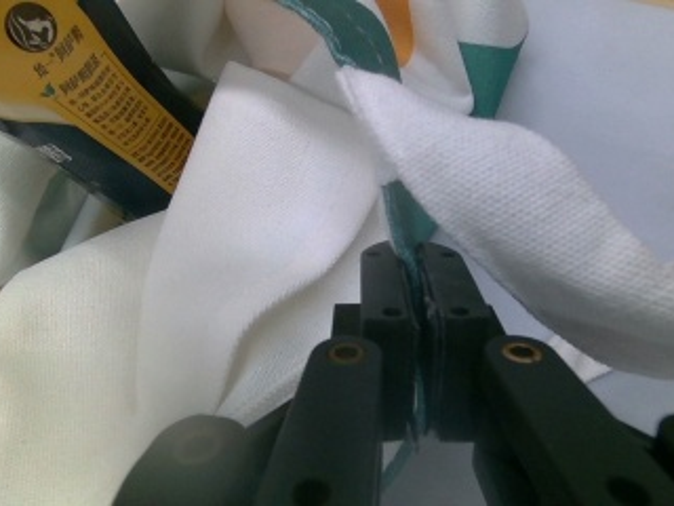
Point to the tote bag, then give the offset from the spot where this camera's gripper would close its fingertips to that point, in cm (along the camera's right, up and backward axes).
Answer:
(270, 254), offset (-3.5, 0.8, -1.7)

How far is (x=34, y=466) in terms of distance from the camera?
0.398 feet

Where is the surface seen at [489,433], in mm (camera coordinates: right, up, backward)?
(25, -29, -72)

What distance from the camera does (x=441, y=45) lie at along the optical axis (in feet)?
0.55

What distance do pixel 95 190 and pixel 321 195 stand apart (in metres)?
0.09

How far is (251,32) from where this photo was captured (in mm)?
176

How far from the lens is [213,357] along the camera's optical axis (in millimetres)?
116

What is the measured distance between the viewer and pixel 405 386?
0.08m

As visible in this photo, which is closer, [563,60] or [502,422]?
[502,422]

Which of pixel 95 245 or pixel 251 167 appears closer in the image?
pixel 251 167

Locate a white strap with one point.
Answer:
(573, 254)

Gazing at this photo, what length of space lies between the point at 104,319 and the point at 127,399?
1.07 inches

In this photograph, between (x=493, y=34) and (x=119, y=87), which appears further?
(x=493, y=34)

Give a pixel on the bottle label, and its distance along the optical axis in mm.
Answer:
[89,85], 133 mm

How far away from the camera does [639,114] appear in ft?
0.59

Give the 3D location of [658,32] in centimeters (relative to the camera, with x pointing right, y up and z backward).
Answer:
(14.2, 9.7, -19.1)

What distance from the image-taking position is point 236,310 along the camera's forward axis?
0.12 m

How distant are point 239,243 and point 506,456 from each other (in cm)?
8.8

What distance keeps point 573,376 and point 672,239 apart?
131mm

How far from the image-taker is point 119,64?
138mm
